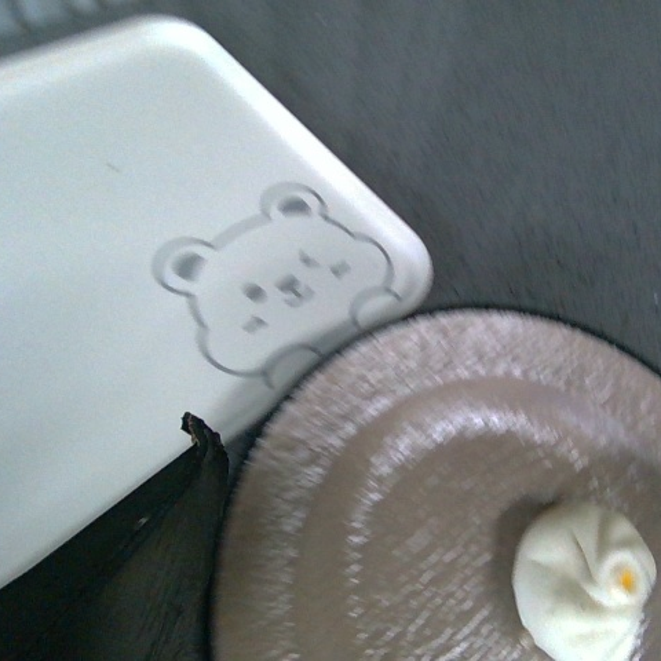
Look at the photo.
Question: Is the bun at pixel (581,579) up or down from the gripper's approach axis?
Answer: Go down.

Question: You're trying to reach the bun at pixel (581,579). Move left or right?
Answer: Hmm, right.

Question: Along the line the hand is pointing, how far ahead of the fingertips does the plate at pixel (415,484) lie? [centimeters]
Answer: Around 8.5 centimeters to go.

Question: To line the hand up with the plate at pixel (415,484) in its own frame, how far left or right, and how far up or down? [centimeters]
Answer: You'd move 0.2 centimeters left and 9.2 centimeters down.

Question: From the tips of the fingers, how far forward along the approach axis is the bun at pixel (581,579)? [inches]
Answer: Something like 2.0 inches.

